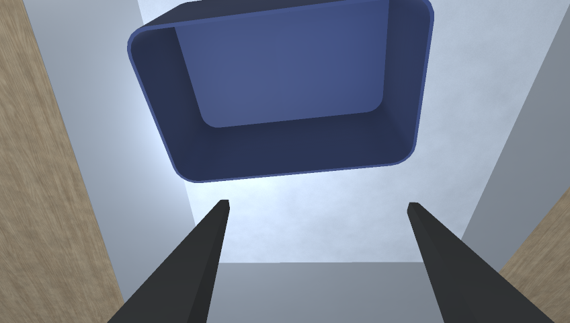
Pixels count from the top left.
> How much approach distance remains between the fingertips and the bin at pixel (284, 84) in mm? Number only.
182
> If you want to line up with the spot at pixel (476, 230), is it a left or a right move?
right
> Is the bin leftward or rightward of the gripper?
left
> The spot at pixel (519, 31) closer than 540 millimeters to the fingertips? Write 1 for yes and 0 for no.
1
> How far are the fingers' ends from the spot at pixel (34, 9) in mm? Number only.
291
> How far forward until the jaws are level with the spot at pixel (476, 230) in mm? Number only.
193
